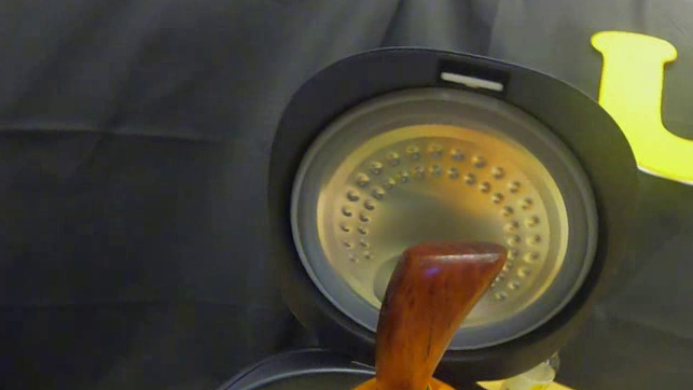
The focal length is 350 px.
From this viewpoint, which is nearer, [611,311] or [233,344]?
[611,311]

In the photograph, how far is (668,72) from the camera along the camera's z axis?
0.36 meters

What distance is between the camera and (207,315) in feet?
2.58

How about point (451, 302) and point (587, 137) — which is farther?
point (587, 137)

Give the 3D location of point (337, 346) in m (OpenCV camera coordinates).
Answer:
(-0.009, 0.116, 0.214)

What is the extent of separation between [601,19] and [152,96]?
3.169 feet

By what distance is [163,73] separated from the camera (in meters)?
0.69

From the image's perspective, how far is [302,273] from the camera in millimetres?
208

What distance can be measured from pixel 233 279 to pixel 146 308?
0.25 metres

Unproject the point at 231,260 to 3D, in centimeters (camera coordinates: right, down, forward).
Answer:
(-30.1, 17.9, 83.5)

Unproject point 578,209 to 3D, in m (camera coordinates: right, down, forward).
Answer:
(0.116, 0.005, 0.146)

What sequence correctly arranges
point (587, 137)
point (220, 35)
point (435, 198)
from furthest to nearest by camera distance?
1. point (220, 35)
2. point (435, 198)
3. point (587, 137)

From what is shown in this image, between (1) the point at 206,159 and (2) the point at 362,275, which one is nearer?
(2) the point at 362,275

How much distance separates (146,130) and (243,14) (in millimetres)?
410

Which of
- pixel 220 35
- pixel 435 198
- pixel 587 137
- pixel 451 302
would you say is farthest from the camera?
pixel 220 35

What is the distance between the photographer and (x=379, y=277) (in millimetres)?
200

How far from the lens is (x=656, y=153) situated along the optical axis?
1.260ft

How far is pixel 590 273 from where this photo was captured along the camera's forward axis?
147 mm

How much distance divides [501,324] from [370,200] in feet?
0.37

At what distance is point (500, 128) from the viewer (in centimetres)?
14.8

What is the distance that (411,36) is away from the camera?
0.82 m

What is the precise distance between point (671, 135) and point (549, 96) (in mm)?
496

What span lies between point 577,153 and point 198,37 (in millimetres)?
878
